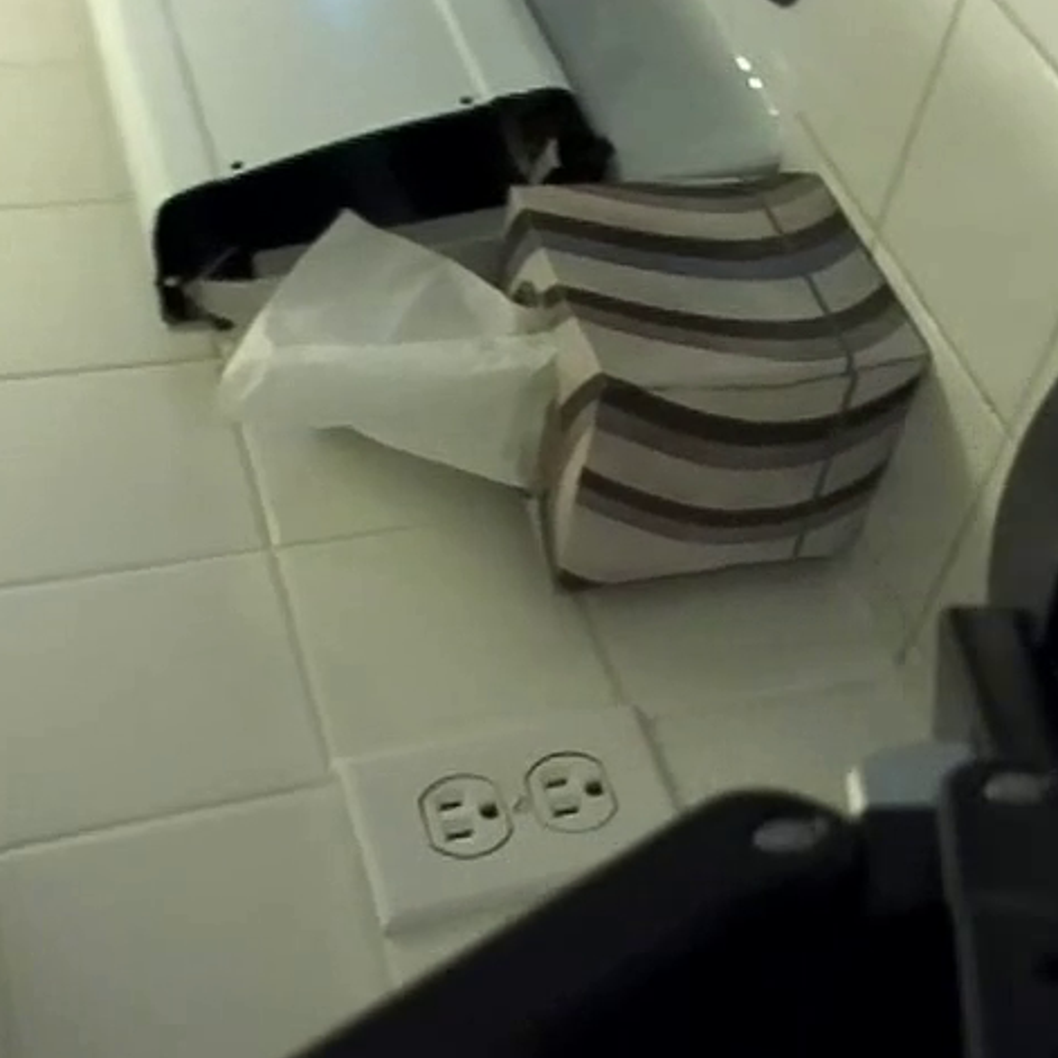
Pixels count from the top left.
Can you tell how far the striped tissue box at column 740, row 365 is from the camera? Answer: Close to 22.8 in.
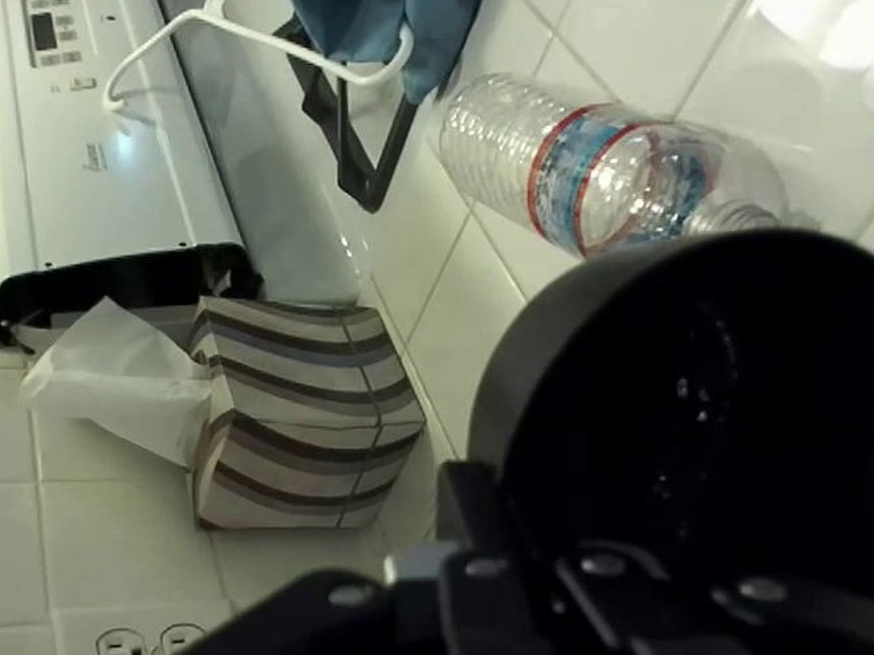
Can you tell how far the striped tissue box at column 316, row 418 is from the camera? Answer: Close to 23.3 in.
